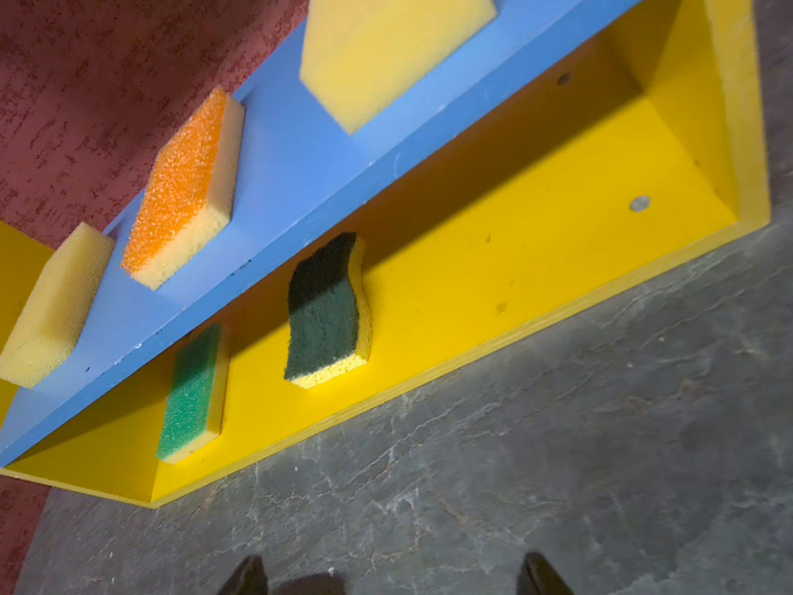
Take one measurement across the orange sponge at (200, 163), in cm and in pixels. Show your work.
Actual span: about 12.3 cm
Opposite edges: (159, 286), (225, 92)
Apparent span = sqrt((225 - 159)^2 + (286 - 92)^2) = 205 px
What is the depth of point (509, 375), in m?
0.27
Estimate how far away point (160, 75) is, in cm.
49.3
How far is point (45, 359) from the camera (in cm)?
32.4
